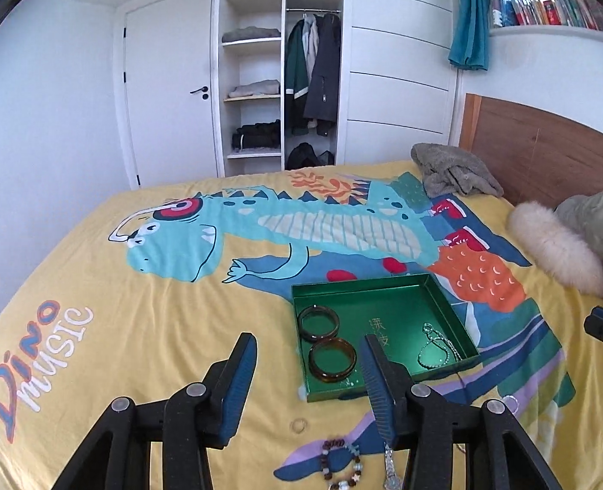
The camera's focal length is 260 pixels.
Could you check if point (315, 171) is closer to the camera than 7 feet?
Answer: yes
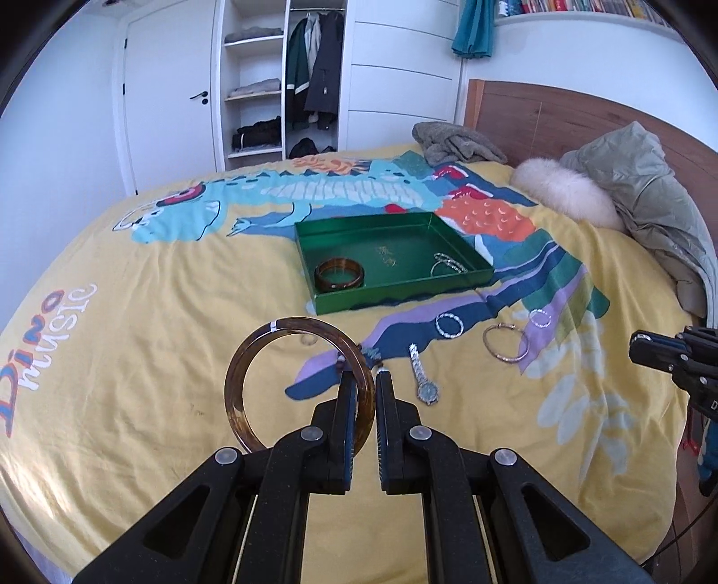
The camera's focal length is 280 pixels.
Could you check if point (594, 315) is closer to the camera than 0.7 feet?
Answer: no
